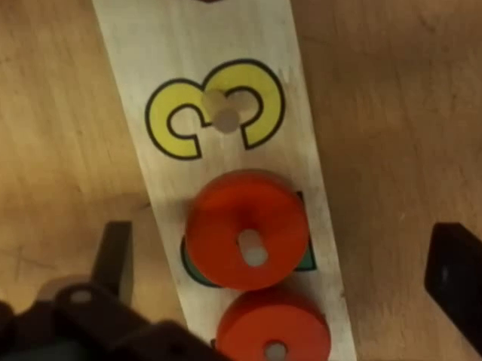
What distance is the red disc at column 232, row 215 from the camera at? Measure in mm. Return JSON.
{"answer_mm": 171}
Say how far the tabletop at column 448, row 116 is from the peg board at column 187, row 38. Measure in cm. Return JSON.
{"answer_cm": 8.8}
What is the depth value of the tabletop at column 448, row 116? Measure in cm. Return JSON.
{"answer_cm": 17.8}
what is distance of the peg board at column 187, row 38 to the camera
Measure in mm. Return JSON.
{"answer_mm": 167}
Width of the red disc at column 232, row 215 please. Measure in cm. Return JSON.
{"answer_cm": 3.8}
